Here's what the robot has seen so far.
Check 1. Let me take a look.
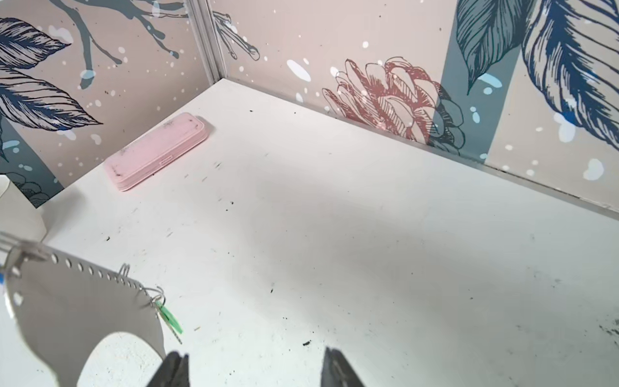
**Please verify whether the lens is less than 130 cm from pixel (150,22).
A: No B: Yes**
B: Yes

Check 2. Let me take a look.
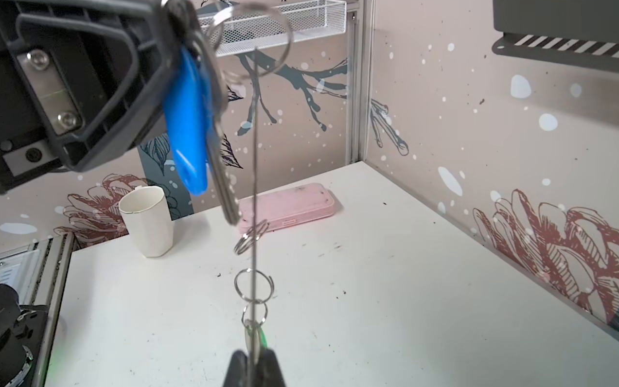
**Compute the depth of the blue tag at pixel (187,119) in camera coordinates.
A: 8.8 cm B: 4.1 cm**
A: 8.8 cm

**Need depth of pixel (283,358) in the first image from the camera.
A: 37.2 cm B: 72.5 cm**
A: 37.2 cm

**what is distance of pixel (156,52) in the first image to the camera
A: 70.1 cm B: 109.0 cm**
A: 70.1 cm

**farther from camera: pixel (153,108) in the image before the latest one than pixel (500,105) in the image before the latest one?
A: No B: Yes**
B: Yes

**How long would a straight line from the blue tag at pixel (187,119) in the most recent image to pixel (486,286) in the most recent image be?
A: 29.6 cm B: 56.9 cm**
B: 56.9 cm

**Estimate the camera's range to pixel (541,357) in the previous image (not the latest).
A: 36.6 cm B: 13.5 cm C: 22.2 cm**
A: 36.6 cm

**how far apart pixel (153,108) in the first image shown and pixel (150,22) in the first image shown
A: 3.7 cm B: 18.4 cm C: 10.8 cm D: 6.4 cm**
B: 18.4 cm

